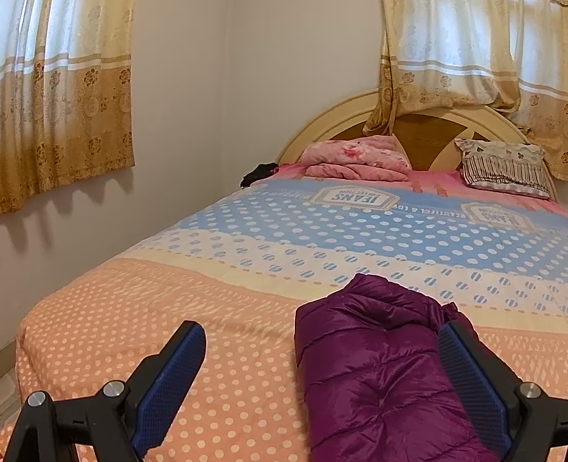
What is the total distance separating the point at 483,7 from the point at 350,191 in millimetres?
1595

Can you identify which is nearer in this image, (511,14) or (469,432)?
(469,432)

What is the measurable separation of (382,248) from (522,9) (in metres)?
2.03

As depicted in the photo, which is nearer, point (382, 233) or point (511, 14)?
point (382, 233)

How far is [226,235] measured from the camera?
2.867 feet

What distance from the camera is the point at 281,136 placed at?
88.87 inches

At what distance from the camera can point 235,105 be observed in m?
2.34

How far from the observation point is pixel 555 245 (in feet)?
2.41

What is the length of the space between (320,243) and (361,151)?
94.1 centimetres

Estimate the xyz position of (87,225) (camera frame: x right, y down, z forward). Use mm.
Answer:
(-1058, -35, 1420)

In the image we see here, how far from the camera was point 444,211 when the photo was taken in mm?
1064

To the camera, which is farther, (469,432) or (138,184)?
(138,184)

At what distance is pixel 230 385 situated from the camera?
0.38m

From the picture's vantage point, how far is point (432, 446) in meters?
0.20

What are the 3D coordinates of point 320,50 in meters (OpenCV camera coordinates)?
(0.228, -1.286, 1.927)

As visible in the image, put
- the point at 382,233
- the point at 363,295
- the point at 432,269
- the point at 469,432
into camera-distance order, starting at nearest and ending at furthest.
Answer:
the point at 469,432
the point at 363,295
the point at 432,269
the point at 382,233

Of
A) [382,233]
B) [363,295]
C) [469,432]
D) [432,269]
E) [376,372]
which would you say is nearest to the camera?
[469,432]

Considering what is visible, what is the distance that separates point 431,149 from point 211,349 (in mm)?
1856

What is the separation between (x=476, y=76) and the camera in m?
1.47

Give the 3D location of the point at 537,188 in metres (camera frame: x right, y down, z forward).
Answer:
(1.425, -0.255, 1.315)

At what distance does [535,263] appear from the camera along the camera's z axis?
651mm

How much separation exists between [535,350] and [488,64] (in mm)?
1838

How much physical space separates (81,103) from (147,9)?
753 mm
